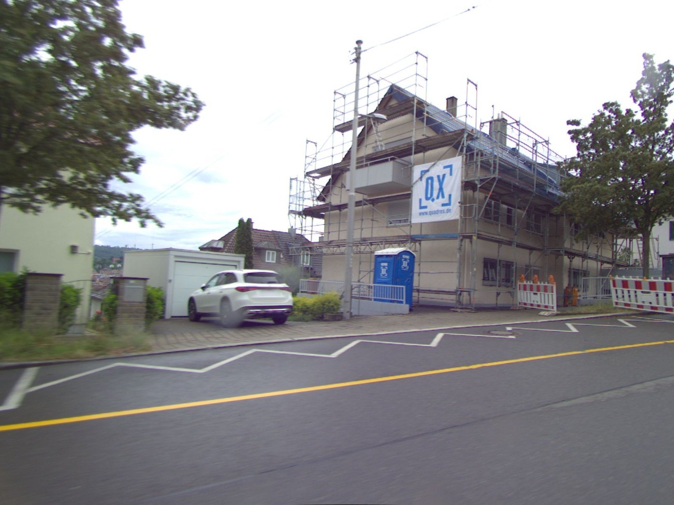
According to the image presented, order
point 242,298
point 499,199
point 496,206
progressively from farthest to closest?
point 499,199 → point 496,206 → point 242,298

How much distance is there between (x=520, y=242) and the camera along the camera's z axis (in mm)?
18573

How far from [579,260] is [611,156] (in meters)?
11.8

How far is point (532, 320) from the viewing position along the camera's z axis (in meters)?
10.2

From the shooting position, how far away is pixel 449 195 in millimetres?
16313

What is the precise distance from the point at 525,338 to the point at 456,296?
8042mm

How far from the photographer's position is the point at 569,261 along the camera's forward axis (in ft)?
74.9

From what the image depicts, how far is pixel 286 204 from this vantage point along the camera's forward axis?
25444 mm

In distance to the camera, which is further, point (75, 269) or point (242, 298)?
point (75, 269)

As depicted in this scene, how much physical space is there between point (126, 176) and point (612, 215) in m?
15.5

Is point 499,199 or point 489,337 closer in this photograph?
point 489,337

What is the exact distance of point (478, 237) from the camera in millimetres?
18469

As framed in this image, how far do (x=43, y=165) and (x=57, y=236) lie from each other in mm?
8003

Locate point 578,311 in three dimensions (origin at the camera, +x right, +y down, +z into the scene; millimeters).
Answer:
(7138, 1677, 12029)

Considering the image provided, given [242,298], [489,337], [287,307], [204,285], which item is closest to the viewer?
[489,337]

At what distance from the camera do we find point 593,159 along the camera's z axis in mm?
14688

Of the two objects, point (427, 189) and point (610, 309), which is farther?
point (427, 189)

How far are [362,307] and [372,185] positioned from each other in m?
7.07

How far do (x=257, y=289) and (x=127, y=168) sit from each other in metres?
4.96

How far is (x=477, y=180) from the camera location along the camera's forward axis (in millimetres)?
15740

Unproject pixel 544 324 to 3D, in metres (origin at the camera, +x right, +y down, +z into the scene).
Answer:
(4.94, 1.65, 9.68)

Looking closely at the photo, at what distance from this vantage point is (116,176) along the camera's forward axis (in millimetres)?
8343

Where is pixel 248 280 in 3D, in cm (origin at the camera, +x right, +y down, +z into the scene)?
(-243, 76, 1154)
